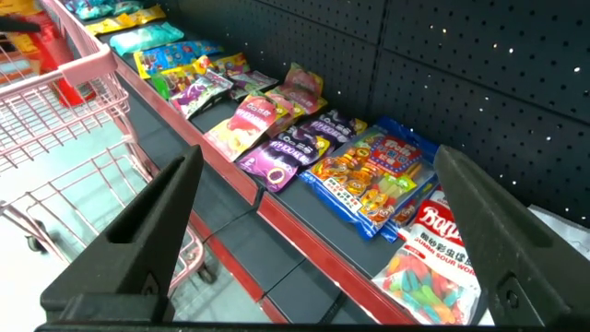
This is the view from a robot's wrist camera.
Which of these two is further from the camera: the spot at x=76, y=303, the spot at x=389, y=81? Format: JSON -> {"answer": "spot at x=389, y=81"}
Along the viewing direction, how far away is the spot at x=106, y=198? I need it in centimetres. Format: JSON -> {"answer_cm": 118.5}
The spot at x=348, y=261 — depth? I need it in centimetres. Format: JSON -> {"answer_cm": 45.4}
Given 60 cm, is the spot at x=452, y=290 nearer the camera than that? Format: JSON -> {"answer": true}
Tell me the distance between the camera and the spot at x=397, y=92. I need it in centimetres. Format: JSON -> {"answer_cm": 58.9}
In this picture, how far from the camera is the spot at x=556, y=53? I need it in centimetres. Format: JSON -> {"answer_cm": 39.3}
